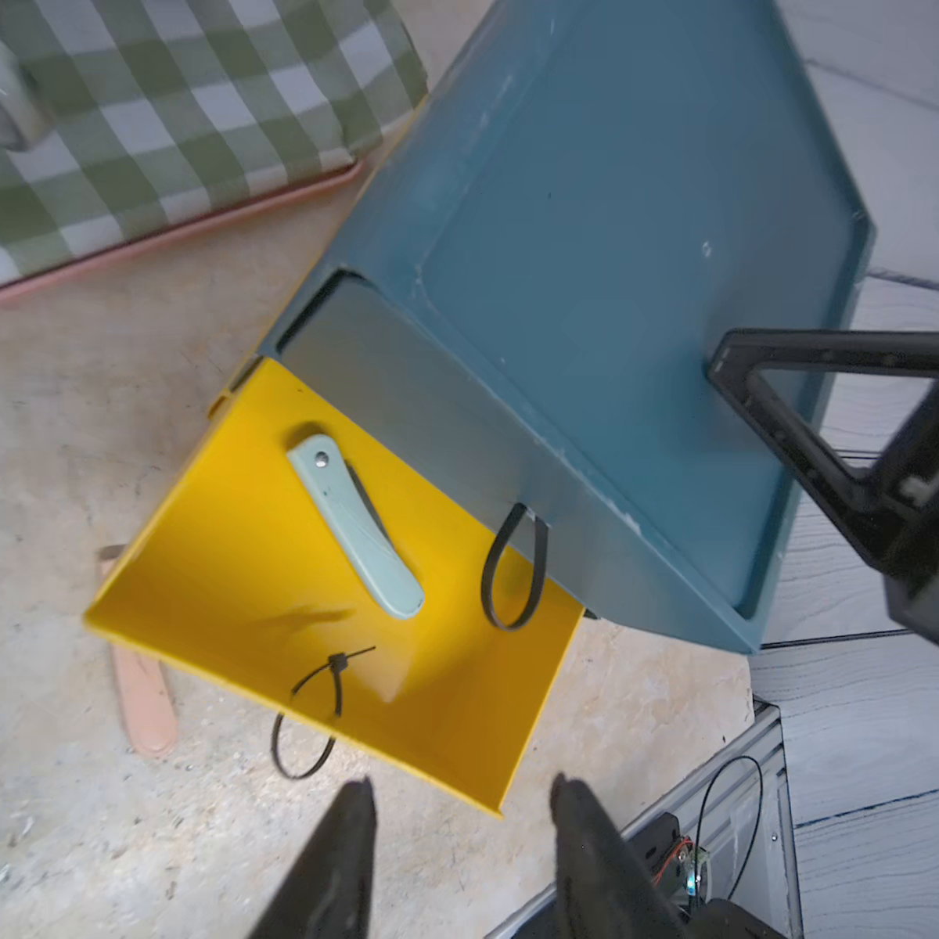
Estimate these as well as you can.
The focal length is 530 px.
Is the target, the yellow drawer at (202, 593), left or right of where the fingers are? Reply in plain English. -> The side of the gripper that the yellow drawer at (202, 593) is on is the left.
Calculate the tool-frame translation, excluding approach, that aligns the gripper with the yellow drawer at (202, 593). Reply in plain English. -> The in-plane displacement from the gripper axis to the yellow drawer at (202, 593) amounts to 0.105 m to the left and 0.049 m down.
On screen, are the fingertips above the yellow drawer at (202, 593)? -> No.
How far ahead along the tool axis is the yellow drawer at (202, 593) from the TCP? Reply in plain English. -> Ignoring sideways offset, the yellow drawer at (202, 593) is ahead of the fingertips along the approach axis by 0.120 m.
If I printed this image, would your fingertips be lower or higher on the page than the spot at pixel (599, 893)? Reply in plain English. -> The fingertips are higher in the image.
